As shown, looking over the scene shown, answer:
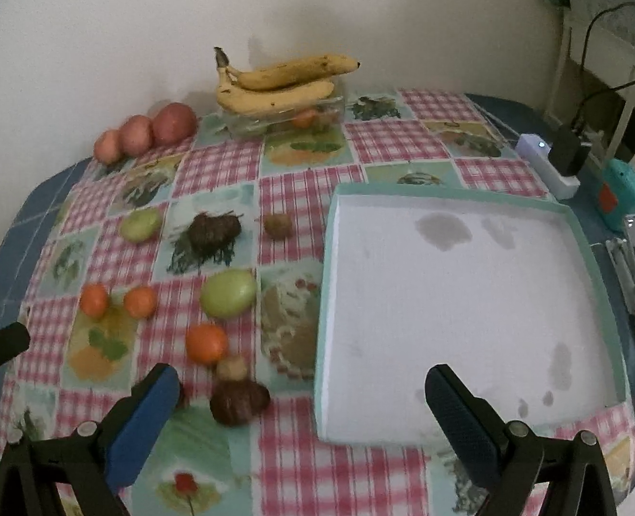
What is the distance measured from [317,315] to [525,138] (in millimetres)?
414

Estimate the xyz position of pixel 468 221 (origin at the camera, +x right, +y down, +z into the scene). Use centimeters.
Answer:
(16.5, -4.3, 28.9)

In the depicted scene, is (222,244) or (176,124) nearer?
(222,244)

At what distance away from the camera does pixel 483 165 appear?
0.333m

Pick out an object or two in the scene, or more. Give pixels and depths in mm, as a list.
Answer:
- red apples (174, 123): 422 mm
- empty white tray (469, 298): 239 mm
- dark brown fruit (240, 401): 186 mm
- bananas (282, 83): 381 mm
- orange (206, 344): 212 mm

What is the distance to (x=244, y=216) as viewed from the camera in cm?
32.4

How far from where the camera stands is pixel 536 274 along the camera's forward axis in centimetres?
24.4

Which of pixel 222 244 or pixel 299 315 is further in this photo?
pixel 222 244

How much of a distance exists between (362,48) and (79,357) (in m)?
0.633

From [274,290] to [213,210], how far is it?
14.0cm

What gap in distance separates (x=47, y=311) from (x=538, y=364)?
58.1 cm

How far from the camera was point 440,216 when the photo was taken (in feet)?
0.970

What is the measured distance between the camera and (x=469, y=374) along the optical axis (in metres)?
0.201

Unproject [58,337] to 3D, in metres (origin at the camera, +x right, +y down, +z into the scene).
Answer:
(-0.323, 0.092, 0.252)

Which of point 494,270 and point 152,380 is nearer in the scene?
point 152,380

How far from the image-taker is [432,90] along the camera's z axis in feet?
1.566

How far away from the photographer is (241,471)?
0.174m

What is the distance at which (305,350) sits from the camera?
23.1 centimetres
